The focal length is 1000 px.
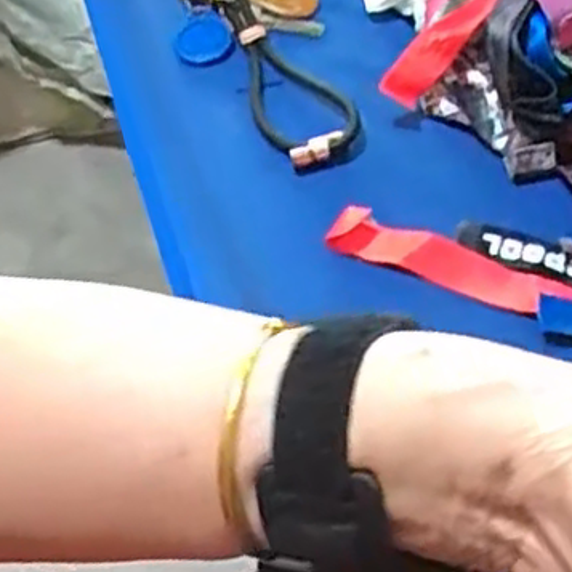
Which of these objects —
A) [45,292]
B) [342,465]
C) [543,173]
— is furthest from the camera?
[543,173]

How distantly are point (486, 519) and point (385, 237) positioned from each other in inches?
9.22

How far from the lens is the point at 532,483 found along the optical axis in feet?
0.715

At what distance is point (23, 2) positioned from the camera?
134.2 centimetres

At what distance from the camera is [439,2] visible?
0.498m

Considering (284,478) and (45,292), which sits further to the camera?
(45,292)

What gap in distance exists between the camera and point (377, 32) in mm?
535

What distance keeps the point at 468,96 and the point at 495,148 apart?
3.1 cm

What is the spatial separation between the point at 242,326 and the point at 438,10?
276 mm

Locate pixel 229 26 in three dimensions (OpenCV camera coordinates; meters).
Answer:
(-0.030, -0.139, 0.541)

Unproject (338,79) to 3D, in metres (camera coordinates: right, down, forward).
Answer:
(0.027, -0.107, 0.522)

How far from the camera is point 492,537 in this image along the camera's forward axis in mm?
234

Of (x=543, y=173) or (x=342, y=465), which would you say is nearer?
(x=342, y=465)

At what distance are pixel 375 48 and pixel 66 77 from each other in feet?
3.139

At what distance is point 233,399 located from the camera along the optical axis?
0.862ft

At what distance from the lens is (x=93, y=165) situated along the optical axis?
4.901 ft

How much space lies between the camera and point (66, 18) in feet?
4.500

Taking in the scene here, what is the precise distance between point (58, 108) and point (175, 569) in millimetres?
691

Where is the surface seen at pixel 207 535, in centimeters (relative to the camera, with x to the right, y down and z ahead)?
(-2.2, 6.9, 27.5)

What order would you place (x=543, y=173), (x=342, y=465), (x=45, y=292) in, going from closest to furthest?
1. (x=342, y=465)
2. (x=45, y=292)
3. (x=543, y=173)

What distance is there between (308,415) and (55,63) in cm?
122.2

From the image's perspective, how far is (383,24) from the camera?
0.535 m
